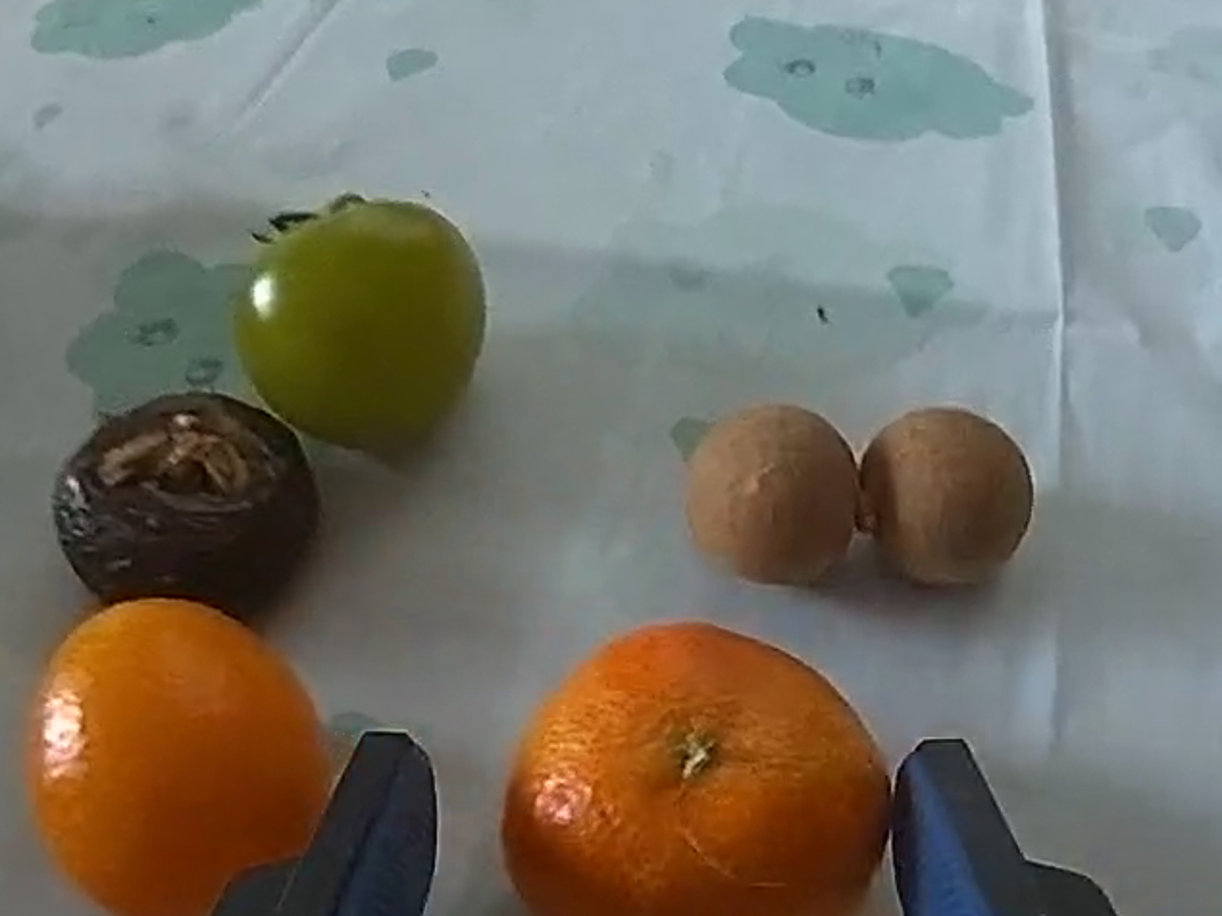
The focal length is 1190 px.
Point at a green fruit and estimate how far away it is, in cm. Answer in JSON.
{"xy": [358, 320], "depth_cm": 15.5}
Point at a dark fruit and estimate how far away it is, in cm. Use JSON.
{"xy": [187, 493], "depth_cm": 14.6}
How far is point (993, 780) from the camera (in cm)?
13.8
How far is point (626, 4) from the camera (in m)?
0.26
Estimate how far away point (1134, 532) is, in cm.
16.1
